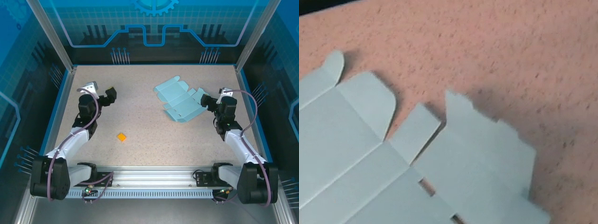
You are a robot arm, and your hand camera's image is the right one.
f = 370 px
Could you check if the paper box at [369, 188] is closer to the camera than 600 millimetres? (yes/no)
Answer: yes
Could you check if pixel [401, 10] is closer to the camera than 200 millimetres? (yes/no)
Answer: no
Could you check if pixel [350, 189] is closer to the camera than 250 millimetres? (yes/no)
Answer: no
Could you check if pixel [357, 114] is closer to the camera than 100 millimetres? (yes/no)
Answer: no
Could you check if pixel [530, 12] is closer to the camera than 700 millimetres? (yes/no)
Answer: yes
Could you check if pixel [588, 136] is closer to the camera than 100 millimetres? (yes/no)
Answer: no
